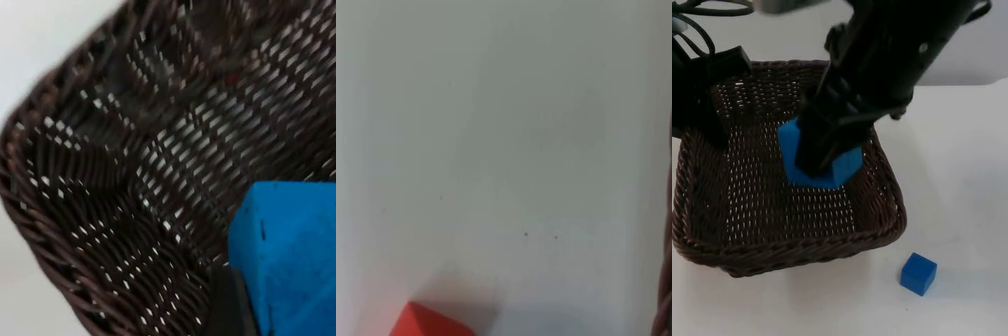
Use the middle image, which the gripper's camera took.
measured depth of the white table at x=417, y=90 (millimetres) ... 215
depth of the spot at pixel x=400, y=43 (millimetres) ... 210
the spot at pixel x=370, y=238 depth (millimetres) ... 219
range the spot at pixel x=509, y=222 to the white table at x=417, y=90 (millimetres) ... 61
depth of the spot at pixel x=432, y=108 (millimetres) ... 218
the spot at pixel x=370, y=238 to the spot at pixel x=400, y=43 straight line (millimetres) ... 68
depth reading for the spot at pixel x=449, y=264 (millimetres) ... 231
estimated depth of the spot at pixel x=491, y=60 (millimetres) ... 222
